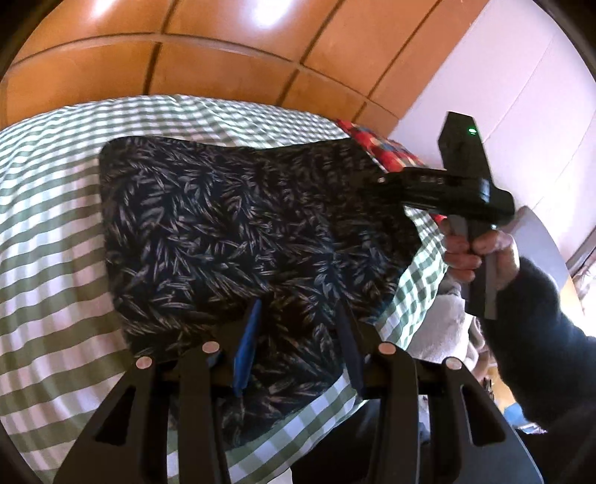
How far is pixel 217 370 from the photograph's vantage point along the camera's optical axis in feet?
0.22

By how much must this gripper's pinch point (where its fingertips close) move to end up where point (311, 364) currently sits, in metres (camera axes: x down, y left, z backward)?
(0.034, -0.009, 0.007)

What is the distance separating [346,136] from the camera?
58.3 centimetres

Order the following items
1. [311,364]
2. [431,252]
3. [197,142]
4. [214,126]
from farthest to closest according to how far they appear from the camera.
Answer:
[431,252] > [214,126] > [197,142] > [311,364]

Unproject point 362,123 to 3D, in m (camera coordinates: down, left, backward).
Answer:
(-0.548, -0.291, -0.865)

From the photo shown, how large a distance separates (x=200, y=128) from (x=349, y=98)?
2.100 feet

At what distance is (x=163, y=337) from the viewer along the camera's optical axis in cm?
11.8

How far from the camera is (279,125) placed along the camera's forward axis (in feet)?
1.43

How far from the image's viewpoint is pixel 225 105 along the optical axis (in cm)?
38.7

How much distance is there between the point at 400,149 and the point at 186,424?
0.83 meters

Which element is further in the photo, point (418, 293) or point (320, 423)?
point (418, 293)

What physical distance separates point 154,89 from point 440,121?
1208mm

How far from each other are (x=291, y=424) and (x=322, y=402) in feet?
0.11

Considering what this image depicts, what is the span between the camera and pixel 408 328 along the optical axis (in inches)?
10.38

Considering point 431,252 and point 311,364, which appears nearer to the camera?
point 311,364

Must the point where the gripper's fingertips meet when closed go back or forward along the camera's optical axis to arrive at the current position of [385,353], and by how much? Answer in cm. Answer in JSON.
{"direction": "back", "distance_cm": 5.9}

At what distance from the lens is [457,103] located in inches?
29.77

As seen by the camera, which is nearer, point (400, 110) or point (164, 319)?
point (164, 319)

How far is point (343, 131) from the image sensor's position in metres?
0.60

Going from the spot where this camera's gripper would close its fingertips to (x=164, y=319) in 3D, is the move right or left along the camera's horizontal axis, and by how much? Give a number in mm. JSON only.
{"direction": "left", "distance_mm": 84}

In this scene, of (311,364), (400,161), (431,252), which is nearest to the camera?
(311,364)

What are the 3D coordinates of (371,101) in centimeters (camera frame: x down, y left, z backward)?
(-60.2, -31.0, -76.4)

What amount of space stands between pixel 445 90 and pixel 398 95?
31.1cm

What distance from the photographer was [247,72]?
1.447 ft

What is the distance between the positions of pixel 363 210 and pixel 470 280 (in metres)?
0.12

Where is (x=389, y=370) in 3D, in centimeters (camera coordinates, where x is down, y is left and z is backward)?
(4.1, -3.1, -6.5)

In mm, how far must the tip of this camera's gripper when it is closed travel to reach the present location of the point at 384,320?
151
